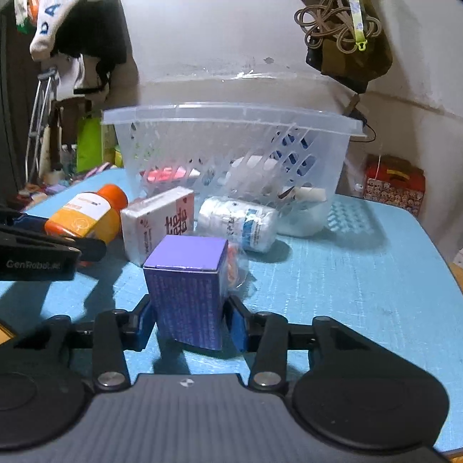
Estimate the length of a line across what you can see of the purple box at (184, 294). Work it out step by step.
Real size ≈ 5.8 cm
Edges: (181, 342), (188, 235)
Size in the image = √((188 − 181)² + (342 − 235)²) = 107 px
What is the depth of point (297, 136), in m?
0.21
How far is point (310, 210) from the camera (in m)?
0.25
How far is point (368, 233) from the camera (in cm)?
27.0
